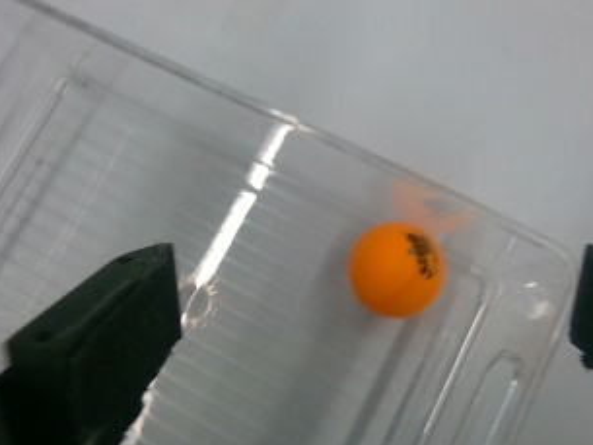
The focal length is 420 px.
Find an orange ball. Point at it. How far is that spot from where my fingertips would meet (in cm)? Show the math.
Where the fingertips would meet: pixel (374, 261), depth: about 11.4 cm
Orange ball: pixel (397, 271), depth: about 16.2 cm
Ahead = object depth - fingertip depth = 16.2 - 11.4 = 4.8 cm
Right of the fingertips: about 1.3 cm
Down from the fingertips: about 0.7 cm
Distance = sqrt(ahead^2 + right^2 + down^2) = sqrt(4.8^2 + 1.3^2 + 0.7^2) = 5.0 cm
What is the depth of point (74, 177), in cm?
22.4
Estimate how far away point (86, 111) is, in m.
0.229
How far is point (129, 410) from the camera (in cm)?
7.1
